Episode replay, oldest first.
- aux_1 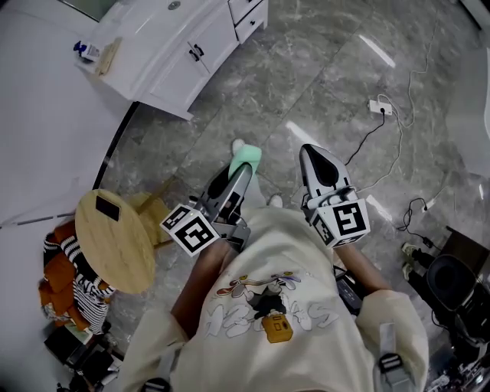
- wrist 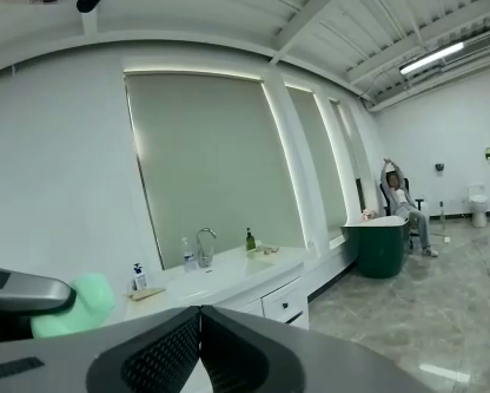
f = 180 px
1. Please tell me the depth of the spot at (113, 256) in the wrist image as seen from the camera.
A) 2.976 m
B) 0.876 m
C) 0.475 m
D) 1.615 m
B
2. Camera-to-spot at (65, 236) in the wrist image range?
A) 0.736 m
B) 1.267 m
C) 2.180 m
A
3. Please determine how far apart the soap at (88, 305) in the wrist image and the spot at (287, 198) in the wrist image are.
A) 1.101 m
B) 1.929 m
B
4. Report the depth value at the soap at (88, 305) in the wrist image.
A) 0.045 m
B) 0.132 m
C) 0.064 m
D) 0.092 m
D
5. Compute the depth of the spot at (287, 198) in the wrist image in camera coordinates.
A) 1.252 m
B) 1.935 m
B
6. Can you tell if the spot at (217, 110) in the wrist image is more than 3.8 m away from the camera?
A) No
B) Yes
A
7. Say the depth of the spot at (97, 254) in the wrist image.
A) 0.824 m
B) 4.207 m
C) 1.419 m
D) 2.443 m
A
